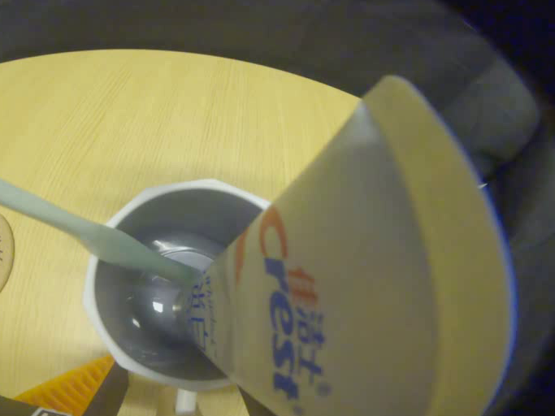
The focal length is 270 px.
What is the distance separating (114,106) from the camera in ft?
0.67

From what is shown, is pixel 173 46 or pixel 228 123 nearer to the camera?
pixel 228 123

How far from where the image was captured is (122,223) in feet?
0.23

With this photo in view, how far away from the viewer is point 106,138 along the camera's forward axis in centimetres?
18.4

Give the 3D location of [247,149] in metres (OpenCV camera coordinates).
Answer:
(-0.024, -0.059, 0.228)

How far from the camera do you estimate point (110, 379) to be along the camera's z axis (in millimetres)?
78

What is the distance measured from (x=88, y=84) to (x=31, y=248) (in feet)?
0.73

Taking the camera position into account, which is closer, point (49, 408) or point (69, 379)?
point (49, 408)

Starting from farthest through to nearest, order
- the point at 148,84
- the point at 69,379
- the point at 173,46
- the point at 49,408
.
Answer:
the point at 173,46 → the point at 148,84 → the point at 69,379 → the point at 49,408

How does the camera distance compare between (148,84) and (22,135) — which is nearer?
(22,135)

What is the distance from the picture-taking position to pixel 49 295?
0.362 ft

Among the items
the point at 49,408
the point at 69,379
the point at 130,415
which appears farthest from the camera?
the point at 130,415

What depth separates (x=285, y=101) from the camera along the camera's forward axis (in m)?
0.29

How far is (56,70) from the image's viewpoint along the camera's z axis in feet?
0.69

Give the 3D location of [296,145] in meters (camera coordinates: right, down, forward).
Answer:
(0.022, -0.070, 0.255)

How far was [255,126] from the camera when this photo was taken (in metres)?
0.25

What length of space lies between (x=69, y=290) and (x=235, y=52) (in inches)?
16.79

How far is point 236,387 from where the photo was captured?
0.438ft

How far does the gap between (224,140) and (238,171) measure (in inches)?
1.60

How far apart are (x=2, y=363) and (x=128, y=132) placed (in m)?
0.24

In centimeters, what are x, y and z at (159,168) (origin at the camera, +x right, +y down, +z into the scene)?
(-9.0, -3.7, 18.8)

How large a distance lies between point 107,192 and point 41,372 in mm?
160

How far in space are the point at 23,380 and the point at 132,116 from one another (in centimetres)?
27.3
